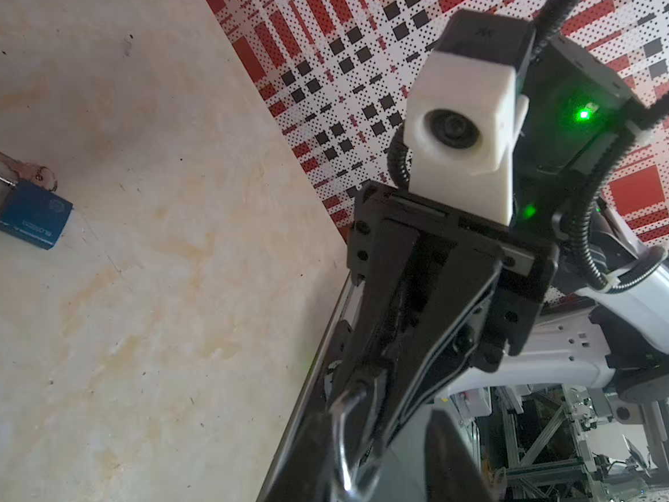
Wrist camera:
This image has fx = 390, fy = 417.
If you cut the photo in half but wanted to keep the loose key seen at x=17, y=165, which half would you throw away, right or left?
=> Right
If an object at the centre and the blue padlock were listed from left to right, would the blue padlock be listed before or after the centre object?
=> Before
